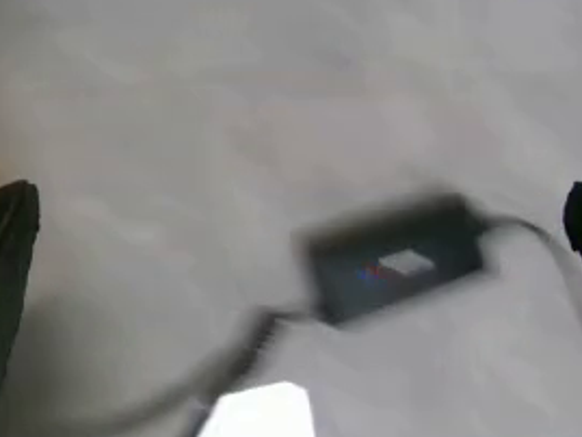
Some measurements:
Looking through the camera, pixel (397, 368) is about 88.3 centimeters away.
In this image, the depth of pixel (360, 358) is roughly 87.0 centimeters.
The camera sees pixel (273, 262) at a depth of 84.3 centimeters.
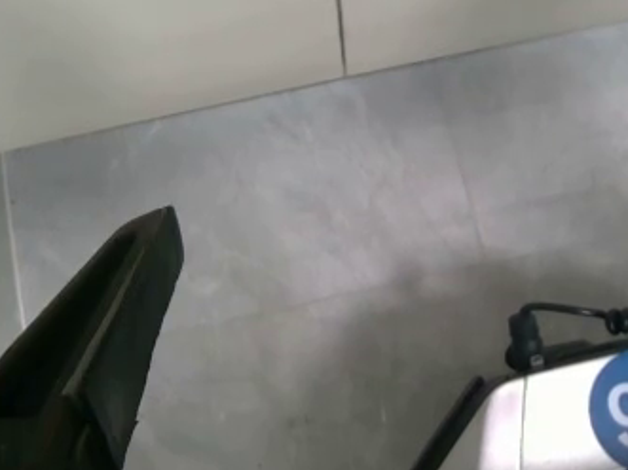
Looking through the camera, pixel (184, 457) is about 73.0 centimeters away.
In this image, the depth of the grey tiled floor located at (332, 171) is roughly 78.4 centimeters.
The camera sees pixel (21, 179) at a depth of 80.8 centimeters.
